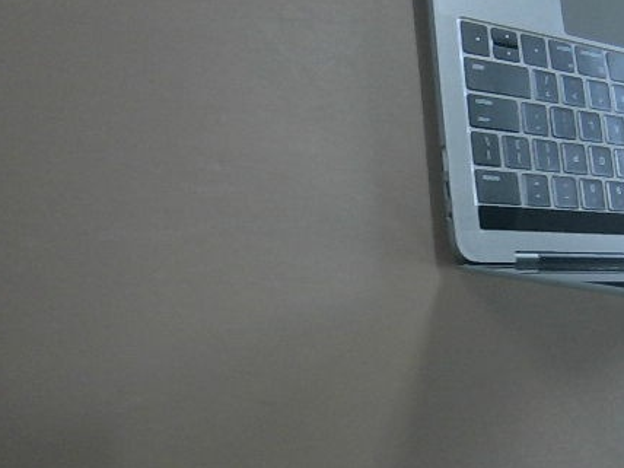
Pixel (234,41) has a depth from the camera of 29 centimeters.
The camera is separated from pixel (54,429) by 23 centimeters.
Pixel (330,410) sits 27 centimeters from the camera.
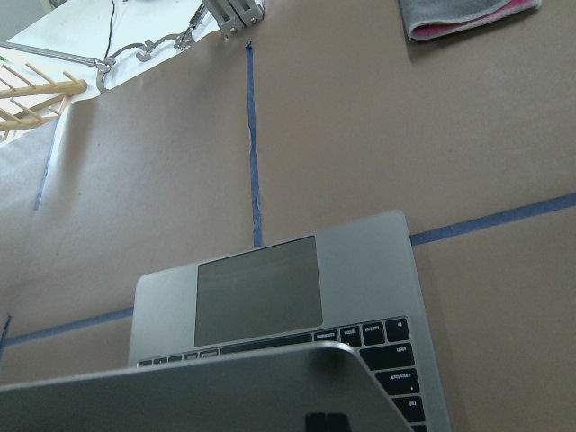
Pixel (446,80) has a depth from the camera of 41 centimeters.
The camera is separated from pixel (381,284) by 35 centimeters.
Pixel (190,413) sits 17 centimeters from the camera.
